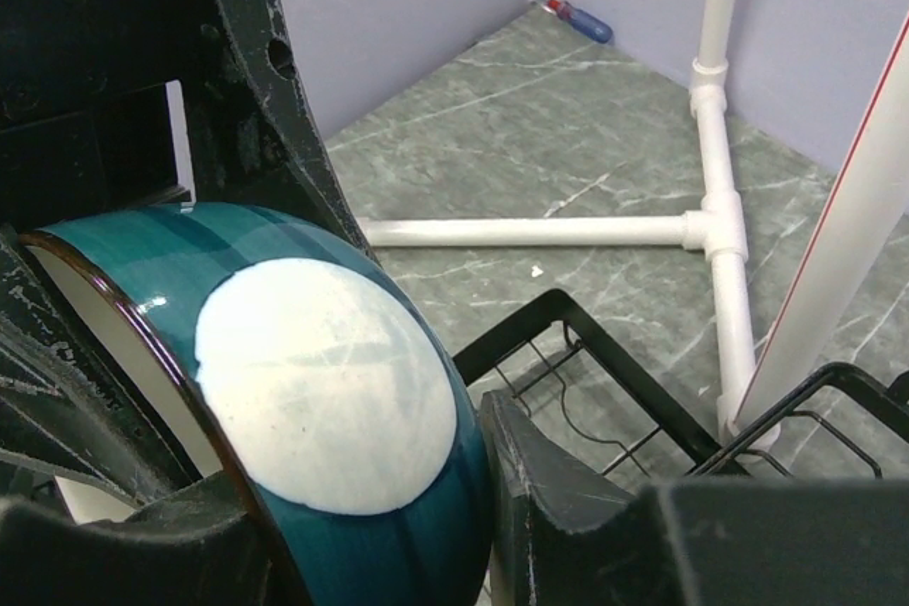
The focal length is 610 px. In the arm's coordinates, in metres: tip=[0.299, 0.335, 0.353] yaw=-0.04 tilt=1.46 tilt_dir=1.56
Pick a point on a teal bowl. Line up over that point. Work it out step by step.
Teal bowl: at (275, 348)
Going straight down, the gripper lands at: (423, 400)
Offset right in the picture ~ -0.005 m
Offset up in the picture ~ -0.022 m, after correcting for the viewing angle (in raw pixels, the point is above the landing spot)
Picture right, in the arm's axes = (cos(yaw), sin(yaw)) = (cos(-0.04), sin(-0.04)) = (0.999, -0.040)
Picture up, in the arm's axes = (-sin(yaw), cos(yaw)) = (0.040, 0.999)
Move = offset right * picture right + offset up * picture up = -0.005 * (0.999, -0.040) + (-0.022) * (0.040, 0.999) = (-0.006, -0.022) m
Target = tip + move = (0.299, 0.335) + (-0.006, -0.022) = (0.293, 0.313) m
Distance to move = sqrt((-0.006)**2 + (-0.022)**2) = 0.023 m
Already lined up (within 0.02 m)? 0.023 >= 0.02, so no
